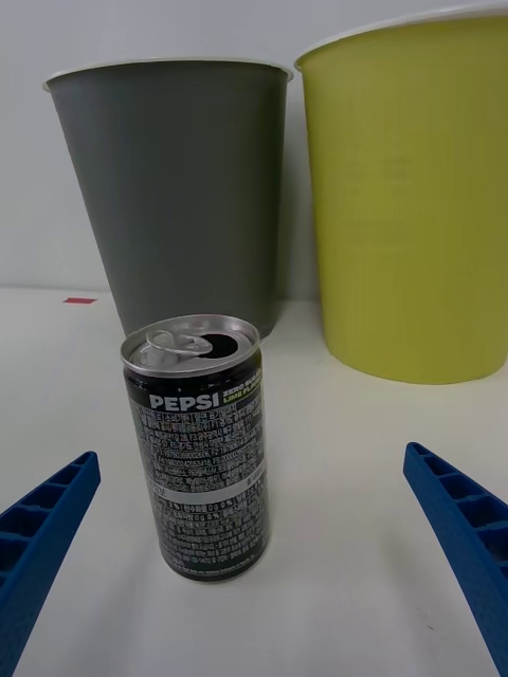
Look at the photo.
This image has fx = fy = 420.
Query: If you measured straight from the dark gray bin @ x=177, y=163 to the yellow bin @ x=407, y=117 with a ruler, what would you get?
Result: 6.1 inches
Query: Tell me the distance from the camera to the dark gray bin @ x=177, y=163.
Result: 11.8 inches
